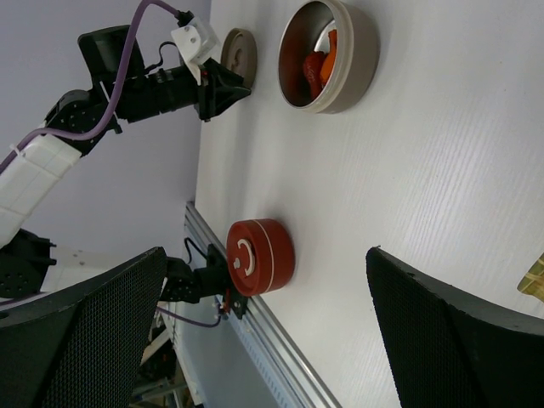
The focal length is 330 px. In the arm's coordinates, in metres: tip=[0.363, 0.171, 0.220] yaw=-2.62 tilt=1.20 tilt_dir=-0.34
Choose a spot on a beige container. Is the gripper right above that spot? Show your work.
Beige container: pixel (318, 17)
Spot straight below the gripper: (491, 222)
Error right in the image ~ -0.174 m
Error up in the image ~ 0.212 m
Image right, in the arm's axes = (cos(yaw), sin(yaw)) = (cos(-2.62), sin(-2.62)) = (-0.867, -0.498)
Image up, in the arm's axes = (-sin(yaw), cos(yaw)) = (0.498, -0.867)
Move = error right * image right + error up * image up = -0.174 * (-0.867, -0.498) + 0.212 * (0.498, -0.867) = (0.256, -0.097) m
Target = tip + move = (0.363, 0.171) + (0.256, -0.097) = (0.619, 0.074) m
Length of the move = sqrt(0.256**2 + (-0.097)**2) = 0.274 m
Lined up (within 0.02 m)? 0.274 >= 0.02, so no
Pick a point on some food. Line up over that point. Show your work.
Food: pixel (312, 65)
Spot straight below the gripper: (491, 222)
Error right in the image ~ -0.190 m
Error up in the image ~ 0.165 m
Image right, in the arm's axes = (cos(yaw), sin(yaw)) = (cos(-2.62), sin(-2.62)) = (-0.867, -0.498)
Image up, in the arm's axes = (-sin(yaw), cos(yaw)) = (0.498, -0.867)
Move = error right * image right + error up * image up = -0.190 * (-0.867, -0.498) + 0.165 * (0.498, -0.867) = (0.247, -0.048) m
Target = tip + move = (0.363, 0.171) + (0.247, -0.048) = (0.610, 0.123) m
Length of the move = sqrt(0.247**2 + (-0.048)**2) = 0.252 m
Lined up to begin with (within 0.02 m)? 0.252 >= 0.02, so no
